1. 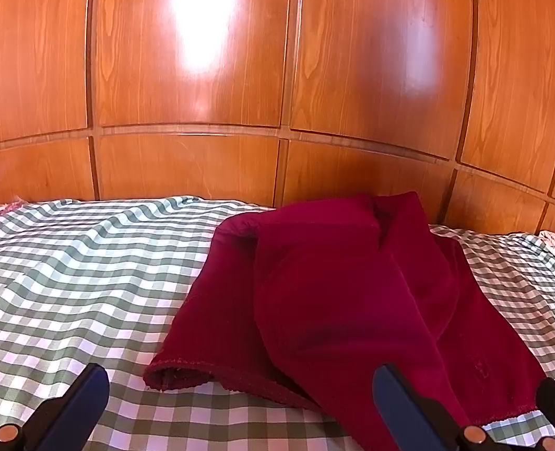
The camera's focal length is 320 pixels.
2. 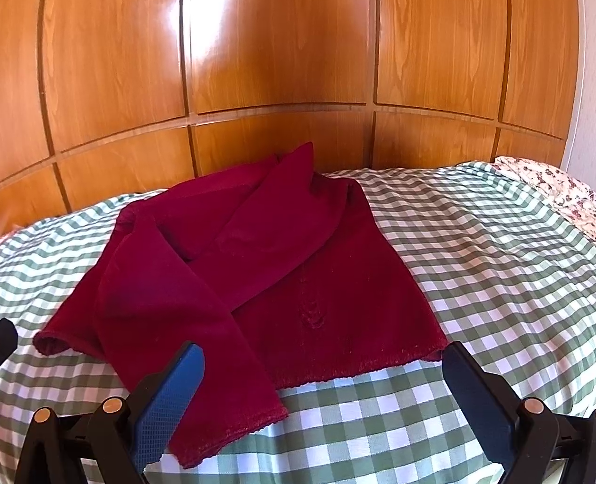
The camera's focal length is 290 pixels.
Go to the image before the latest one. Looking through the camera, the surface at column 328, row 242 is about 0.389 metres away.
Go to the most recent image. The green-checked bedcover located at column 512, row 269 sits 0.314 metres from the camera.
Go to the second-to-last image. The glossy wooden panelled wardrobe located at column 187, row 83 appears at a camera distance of 0.554 metres.
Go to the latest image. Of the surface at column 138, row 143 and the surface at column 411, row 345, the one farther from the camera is the surface at column 138, row 143.
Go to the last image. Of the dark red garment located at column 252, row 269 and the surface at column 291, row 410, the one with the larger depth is the dark red garment located at column 252, row 269.
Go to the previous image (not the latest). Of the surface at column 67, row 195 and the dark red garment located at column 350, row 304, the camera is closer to the dark red garment located at column 350, row 304.
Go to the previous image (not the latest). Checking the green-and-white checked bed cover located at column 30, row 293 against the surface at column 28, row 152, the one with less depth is the green-and-white checked bed cover located at column 30, row 293.
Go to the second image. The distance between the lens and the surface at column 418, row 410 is 0.181 metres.
